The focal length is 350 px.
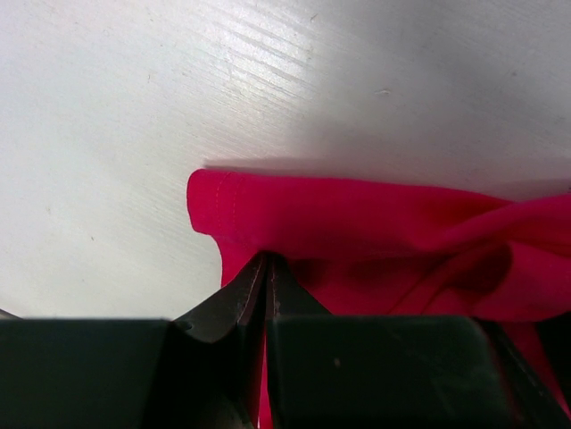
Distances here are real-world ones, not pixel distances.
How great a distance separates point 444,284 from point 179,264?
0.384ft

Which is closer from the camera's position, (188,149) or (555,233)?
(555,233)

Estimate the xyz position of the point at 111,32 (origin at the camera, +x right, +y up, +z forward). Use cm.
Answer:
(-5.4, 5.9, 10.8)

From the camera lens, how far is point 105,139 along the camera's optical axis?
5.31 inches

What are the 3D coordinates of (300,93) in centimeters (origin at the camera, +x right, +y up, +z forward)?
(0.5, 3.8, 10.4)

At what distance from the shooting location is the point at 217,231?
132mm

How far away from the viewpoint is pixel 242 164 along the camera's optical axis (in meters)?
0.125

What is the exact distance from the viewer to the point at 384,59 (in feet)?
0.303

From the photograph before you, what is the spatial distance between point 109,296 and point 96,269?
0.022 metres

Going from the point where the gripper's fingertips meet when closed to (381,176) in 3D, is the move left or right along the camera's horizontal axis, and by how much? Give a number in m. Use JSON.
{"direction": "right", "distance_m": 0.038}

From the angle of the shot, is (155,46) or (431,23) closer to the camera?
(431,23)

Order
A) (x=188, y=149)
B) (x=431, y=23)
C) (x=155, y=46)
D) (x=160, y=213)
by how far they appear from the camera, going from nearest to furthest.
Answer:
(x=431, y=23)
(x=155, y=46)
(x=188, y=149)
(x=160, y=213)

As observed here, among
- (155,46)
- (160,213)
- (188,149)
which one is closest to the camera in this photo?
(155,46)

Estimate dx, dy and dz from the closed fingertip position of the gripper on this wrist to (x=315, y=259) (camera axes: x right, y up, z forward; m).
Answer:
(0.018, 0.002, -0.020)

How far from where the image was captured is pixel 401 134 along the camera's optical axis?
10.3 cm

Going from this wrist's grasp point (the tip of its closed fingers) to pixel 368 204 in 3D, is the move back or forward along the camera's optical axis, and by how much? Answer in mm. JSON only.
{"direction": "back", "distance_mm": 41}

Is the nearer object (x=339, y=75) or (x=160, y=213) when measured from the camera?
(x=339, y=75)

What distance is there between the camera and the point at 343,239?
0.115m

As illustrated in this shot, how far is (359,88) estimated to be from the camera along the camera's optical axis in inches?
3.87

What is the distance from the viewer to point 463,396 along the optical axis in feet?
0.099

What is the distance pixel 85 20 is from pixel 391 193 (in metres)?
0.110

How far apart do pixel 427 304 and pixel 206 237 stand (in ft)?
0.305

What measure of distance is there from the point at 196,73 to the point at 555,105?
0.329 feet

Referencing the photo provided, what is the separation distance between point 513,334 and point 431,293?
1.20 inches

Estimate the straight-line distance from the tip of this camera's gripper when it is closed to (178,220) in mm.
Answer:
43

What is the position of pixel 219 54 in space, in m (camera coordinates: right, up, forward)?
(-0.018, 0.049, 0.103)

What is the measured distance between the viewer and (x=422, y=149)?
104mm
